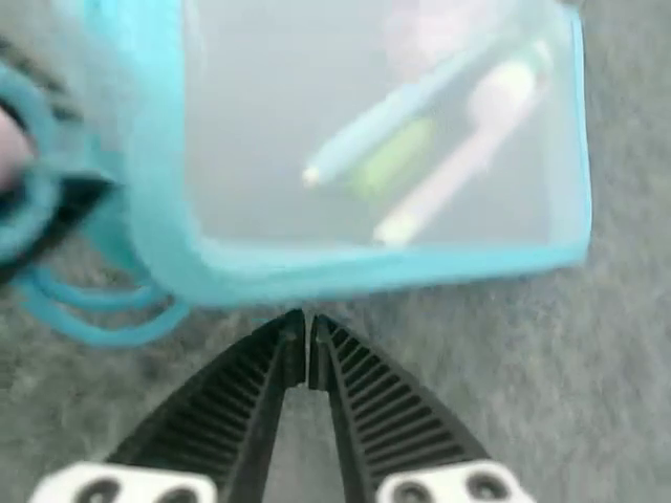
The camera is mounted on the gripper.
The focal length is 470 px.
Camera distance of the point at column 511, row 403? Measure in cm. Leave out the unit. 22
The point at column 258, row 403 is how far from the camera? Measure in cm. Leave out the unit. 10
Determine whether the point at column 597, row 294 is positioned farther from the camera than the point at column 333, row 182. Yep
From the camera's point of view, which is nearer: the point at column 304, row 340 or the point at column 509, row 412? point at column 304, row 340
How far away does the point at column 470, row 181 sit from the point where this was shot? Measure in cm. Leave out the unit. 21
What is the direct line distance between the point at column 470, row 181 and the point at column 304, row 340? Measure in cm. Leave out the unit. 12
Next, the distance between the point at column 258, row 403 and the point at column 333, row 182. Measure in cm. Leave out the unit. 10
